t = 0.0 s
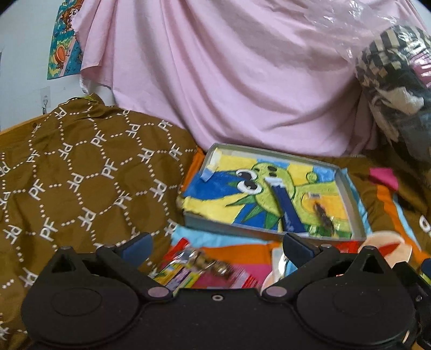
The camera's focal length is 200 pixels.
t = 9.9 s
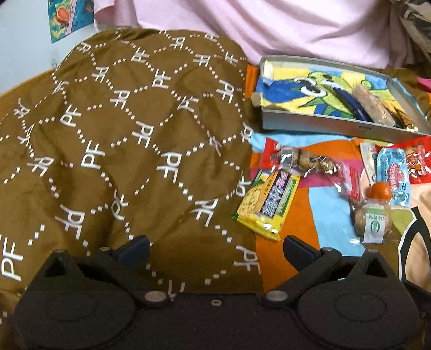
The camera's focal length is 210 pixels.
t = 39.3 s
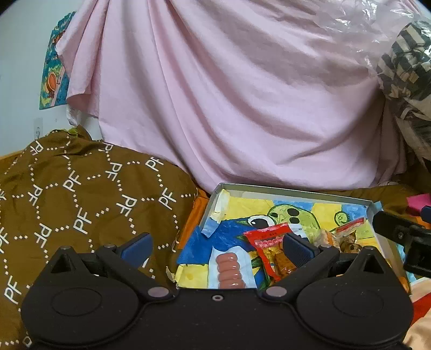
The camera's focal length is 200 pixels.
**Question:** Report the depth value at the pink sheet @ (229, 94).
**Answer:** 419 mm.

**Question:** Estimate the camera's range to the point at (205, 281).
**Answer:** 255 mm.

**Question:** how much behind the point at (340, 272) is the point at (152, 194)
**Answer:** 222 mm.

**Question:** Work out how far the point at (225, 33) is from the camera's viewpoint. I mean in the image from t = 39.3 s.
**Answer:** 373 mm.

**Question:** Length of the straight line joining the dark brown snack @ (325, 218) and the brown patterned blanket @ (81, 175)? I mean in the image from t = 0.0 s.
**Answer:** 472 mm.

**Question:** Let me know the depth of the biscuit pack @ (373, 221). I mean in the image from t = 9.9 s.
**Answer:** 183 mm.

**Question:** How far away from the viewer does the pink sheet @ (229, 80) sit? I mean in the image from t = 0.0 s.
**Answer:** 491 mm.

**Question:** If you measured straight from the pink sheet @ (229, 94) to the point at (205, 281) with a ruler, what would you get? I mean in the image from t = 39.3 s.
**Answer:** 376 mm.

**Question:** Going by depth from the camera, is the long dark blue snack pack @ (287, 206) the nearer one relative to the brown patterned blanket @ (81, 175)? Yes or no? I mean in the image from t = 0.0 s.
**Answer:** No.

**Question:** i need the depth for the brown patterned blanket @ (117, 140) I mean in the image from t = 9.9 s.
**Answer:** 234 mm.

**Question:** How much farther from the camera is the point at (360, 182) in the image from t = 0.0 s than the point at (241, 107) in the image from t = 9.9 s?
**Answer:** 111 mm.

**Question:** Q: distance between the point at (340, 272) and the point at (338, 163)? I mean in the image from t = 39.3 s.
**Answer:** 436 mm.

